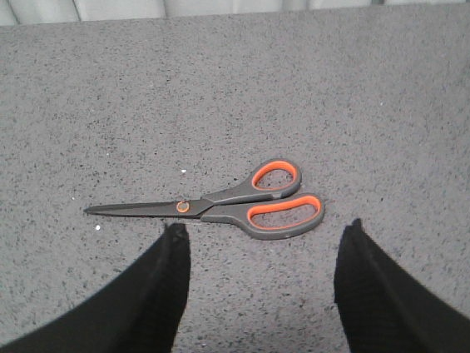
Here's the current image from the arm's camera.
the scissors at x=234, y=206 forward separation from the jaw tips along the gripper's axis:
21.0 cm
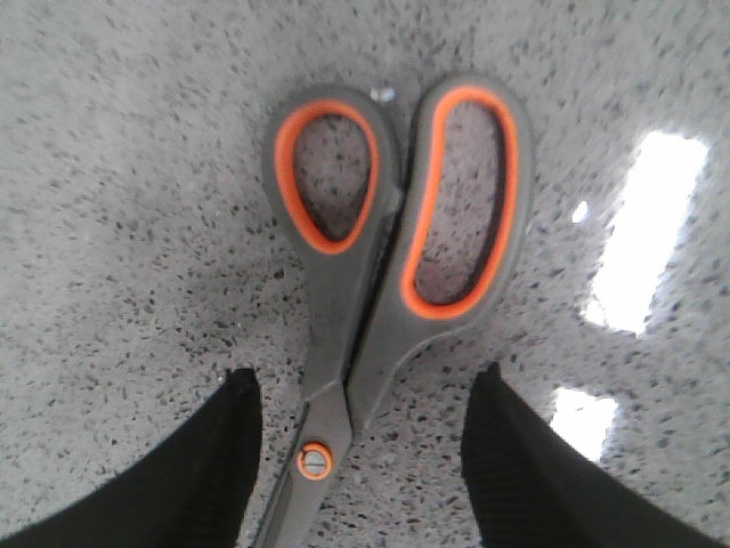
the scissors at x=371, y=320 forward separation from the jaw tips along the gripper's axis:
4.7 cm
